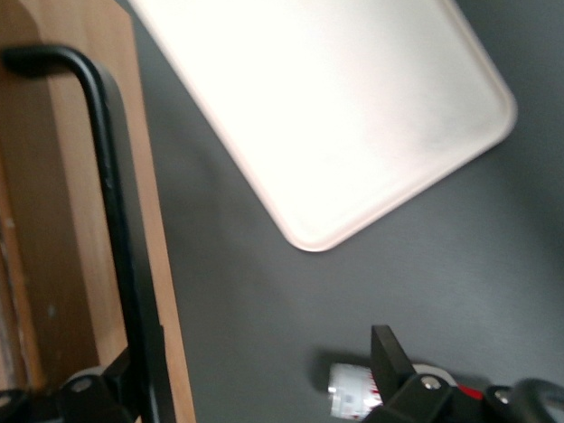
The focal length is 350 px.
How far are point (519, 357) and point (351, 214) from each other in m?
0.245

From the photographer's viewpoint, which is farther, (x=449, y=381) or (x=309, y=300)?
(x=309, y=300)

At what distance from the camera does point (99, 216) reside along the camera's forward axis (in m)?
0.167

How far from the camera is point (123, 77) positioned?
213 millimetres

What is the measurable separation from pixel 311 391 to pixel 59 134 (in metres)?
0.373

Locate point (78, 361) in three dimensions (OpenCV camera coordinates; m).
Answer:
(-0.078, 0.057, 0.133)

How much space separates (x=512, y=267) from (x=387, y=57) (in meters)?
0.262

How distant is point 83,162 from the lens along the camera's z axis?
162 millimetres

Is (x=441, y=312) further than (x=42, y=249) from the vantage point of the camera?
Yes

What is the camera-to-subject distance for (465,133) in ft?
1.183

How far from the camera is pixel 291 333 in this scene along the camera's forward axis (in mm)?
395

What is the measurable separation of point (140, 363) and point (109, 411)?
0.033 meters

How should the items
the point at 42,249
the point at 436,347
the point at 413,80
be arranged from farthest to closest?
the point at 436,347 > the point at 413,80 > the point at 42,249

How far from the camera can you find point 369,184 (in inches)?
14.68

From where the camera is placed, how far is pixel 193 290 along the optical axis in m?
0.400

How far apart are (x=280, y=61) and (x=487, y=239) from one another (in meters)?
0.293

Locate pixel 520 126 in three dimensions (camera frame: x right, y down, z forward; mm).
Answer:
(249, -88, 357)

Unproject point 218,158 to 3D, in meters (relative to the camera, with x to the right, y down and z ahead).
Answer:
(-0.070, -0.058, 0.384)

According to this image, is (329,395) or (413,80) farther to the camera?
(329,395)

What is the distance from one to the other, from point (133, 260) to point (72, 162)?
0.072 metres

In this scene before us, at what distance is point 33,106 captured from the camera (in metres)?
0.130

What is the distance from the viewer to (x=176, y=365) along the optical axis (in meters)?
0.214

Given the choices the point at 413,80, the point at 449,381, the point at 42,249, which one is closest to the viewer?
the point at 449,381
